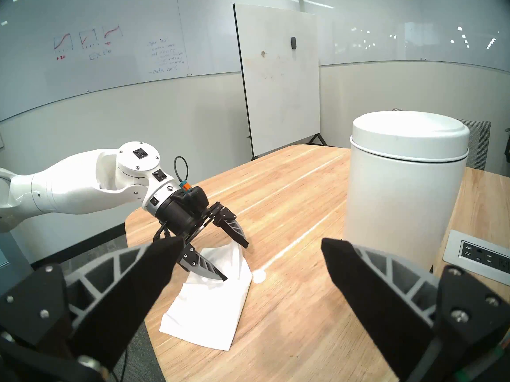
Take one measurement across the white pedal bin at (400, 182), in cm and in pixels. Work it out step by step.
True span ≈ 15.5 cm
Edge pixels: (349, 172), (456, 198)
Apparent span = sqrt((456 - 349)^2 + (198 - 172)^2) = 110 px
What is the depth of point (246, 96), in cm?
204.8
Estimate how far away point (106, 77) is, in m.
1.479
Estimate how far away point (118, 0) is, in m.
1.329
